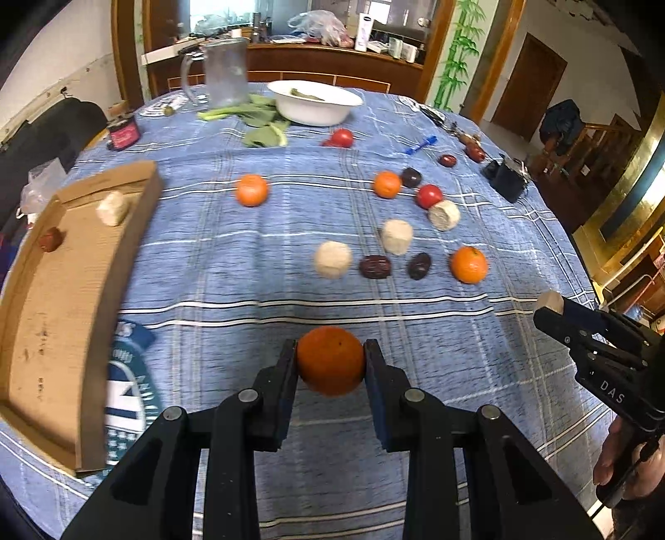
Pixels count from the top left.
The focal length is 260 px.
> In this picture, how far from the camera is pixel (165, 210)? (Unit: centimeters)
22.2 cm
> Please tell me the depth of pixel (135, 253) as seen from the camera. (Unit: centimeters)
18.6 cm
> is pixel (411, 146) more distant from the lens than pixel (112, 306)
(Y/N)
Y
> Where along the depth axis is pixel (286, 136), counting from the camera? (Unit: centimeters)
32.1 cm
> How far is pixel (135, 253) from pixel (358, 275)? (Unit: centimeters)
20.8 cm
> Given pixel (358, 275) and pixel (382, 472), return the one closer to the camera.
pixel (382, 472)
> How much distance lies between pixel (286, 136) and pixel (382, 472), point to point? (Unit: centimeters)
39.4 cm
